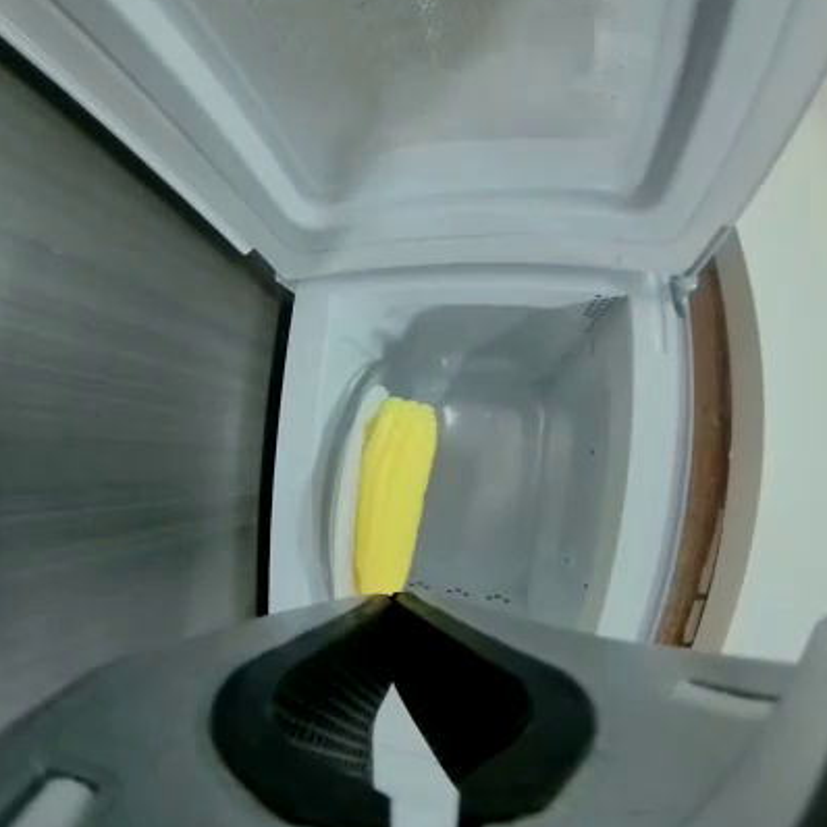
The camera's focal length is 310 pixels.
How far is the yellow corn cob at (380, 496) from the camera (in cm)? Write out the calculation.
True span: about 4.8 cm
Edge pixels: (357, 493), (423, 502)
Span in the image = sqrt((423 - 357)^2 + (502 - 493)^2) = 67 px
Depth = focal length * true span / span in the image = 310 * 4.8 / 67 = 22.2 cm
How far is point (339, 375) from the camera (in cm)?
19.7
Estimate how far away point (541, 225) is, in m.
0.117
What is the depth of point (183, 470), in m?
0.143
